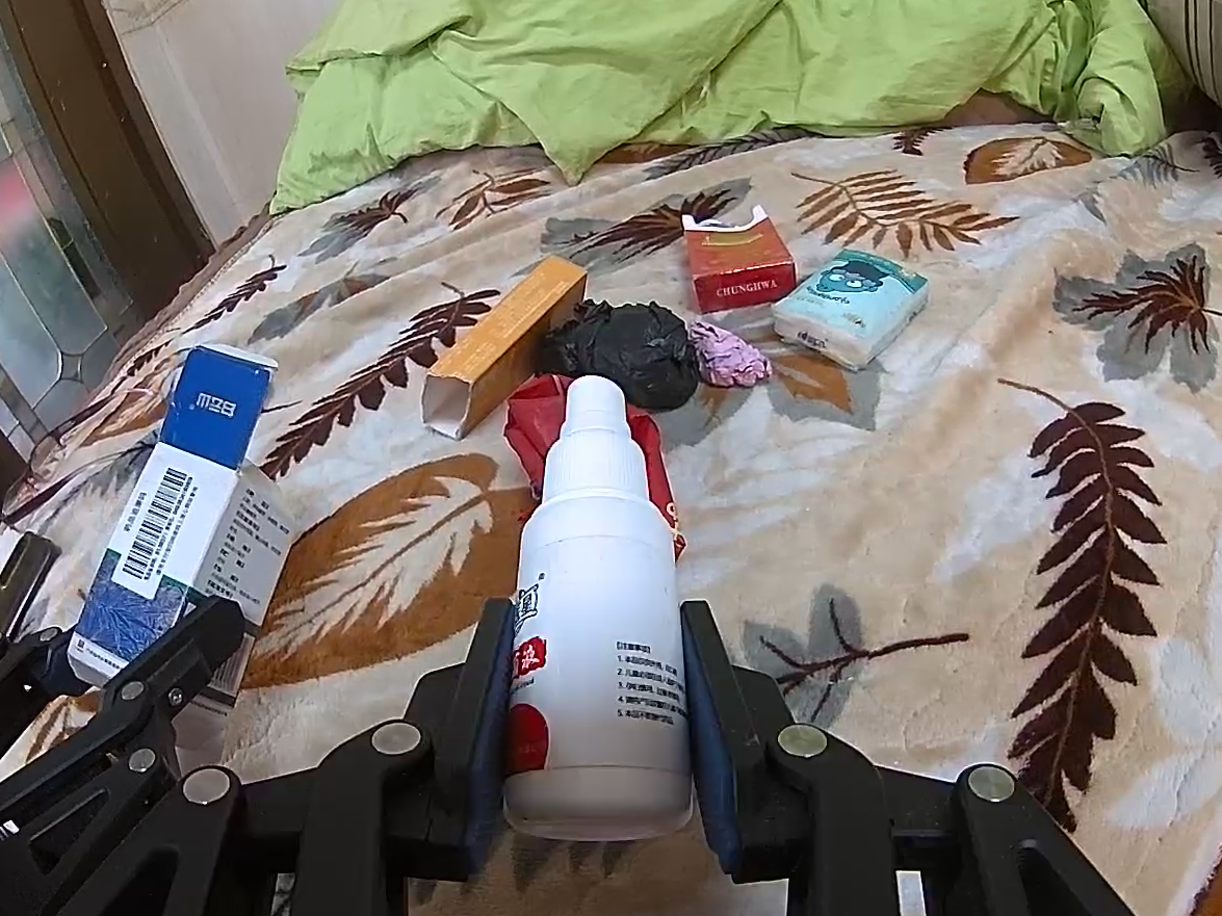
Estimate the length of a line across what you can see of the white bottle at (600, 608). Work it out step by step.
Actual size: about 2.7 cm
Edges: (515, 608), (679, 608)
Size in the image = 679 - 515 = 164 px
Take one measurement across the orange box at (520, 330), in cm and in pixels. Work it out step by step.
Actual size: about 11.4 cm
Edges: (424, 424), (583, 269)
Size in the image = sqrt((583 - 424)^2 + (424 - 269)^2) = 222 px
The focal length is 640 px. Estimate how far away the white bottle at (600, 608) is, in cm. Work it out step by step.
Depth = focal length * actual size / size in the image = 640 * 2.7 / 164 = 10.5 cm
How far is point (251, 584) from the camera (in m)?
0.18
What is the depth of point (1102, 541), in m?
0.17
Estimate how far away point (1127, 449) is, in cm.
19.1
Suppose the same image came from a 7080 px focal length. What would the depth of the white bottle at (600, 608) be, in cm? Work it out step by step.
Depth = focal length * actual size / size in the image = 7080 * 2.7 / 164 = 116.6 cm
